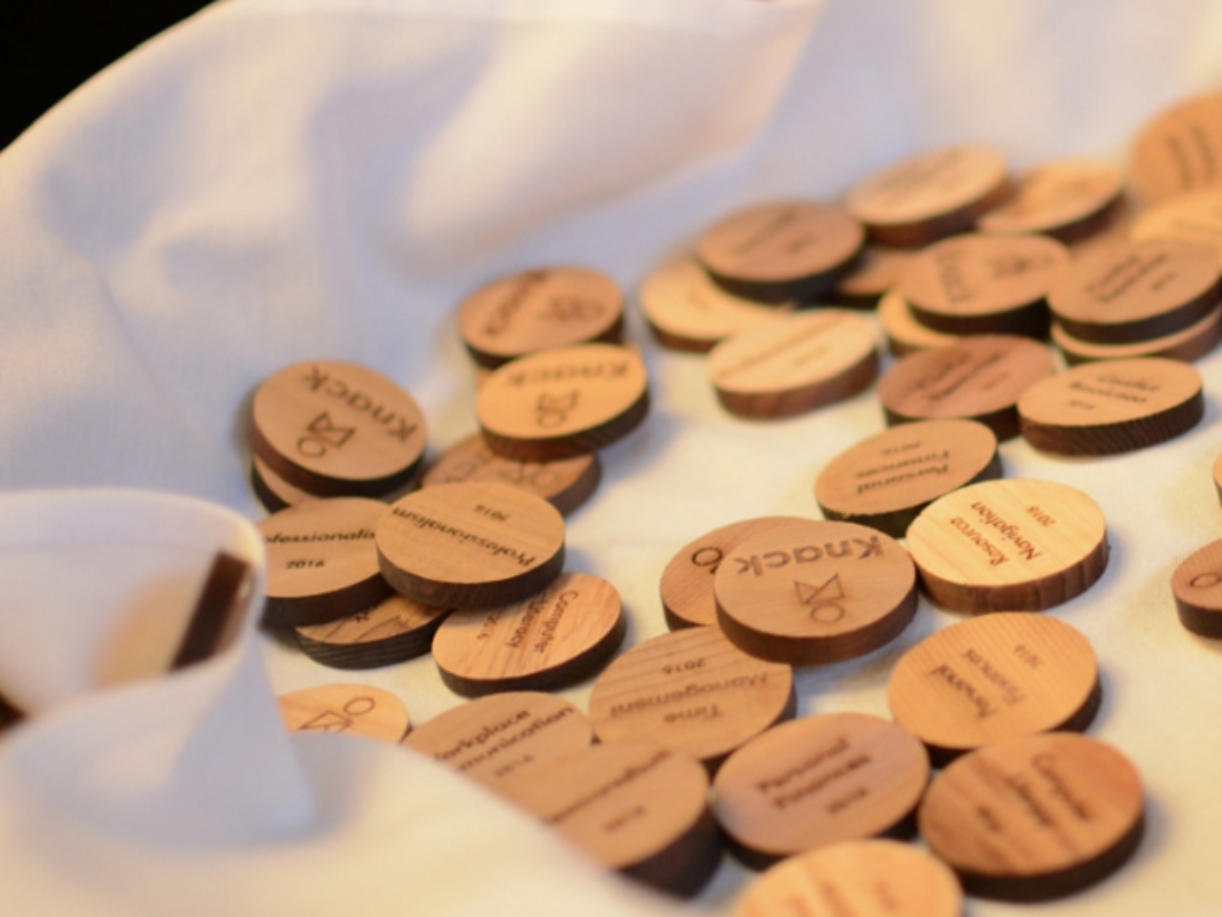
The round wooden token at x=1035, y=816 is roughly 3.2 centimeters across.
